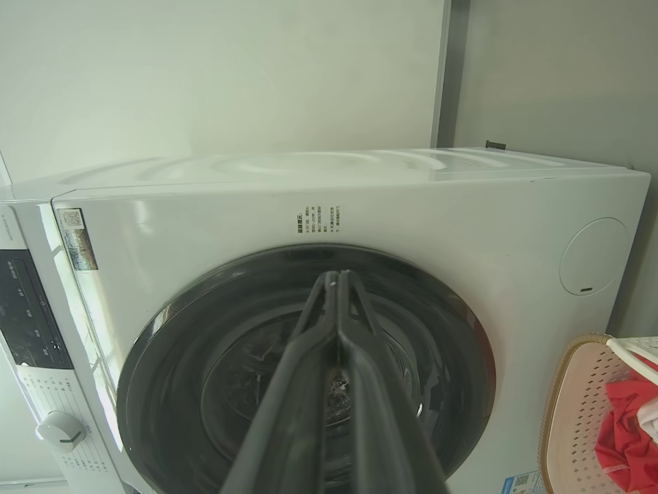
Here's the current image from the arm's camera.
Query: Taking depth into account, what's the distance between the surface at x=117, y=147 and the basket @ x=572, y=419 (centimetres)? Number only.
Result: 109.7
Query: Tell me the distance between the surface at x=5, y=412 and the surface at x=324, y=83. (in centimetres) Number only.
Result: 139.0
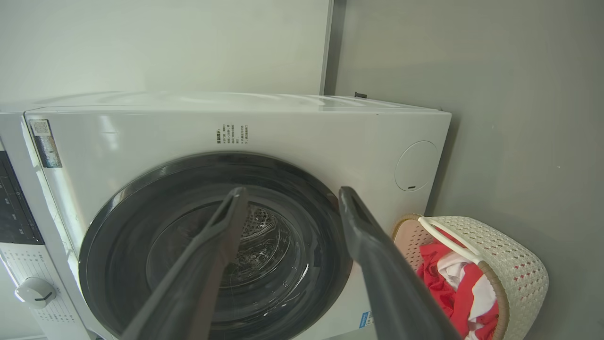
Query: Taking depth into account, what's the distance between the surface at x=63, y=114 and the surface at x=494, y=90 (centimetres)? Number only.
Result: 67.5
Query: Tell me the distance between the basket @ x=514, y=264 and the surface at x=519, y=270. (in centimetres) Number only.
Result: 0.9
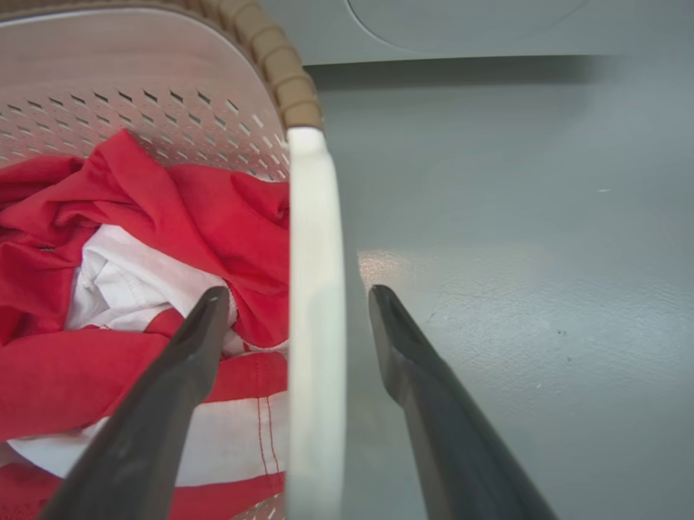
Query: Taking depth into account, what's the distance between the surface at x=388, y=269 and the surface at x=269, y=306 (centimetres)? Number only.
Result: 8.3
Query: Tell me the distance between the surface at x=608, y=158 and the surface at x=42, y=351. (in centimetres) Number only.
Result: 30.0
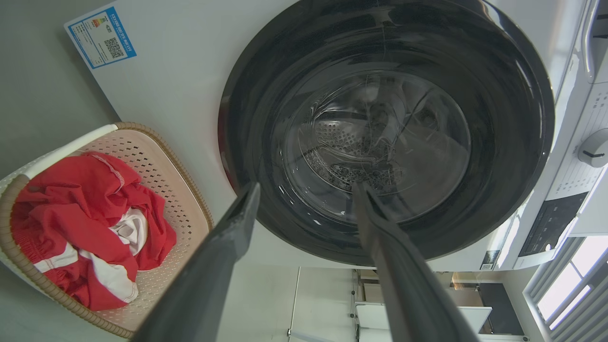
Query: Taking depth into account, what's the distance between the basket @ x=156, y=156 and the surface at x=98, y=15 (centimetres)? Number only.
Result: 23.0
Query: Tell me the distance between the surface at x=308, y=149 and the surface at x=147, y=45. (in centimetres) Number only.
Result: 30.1
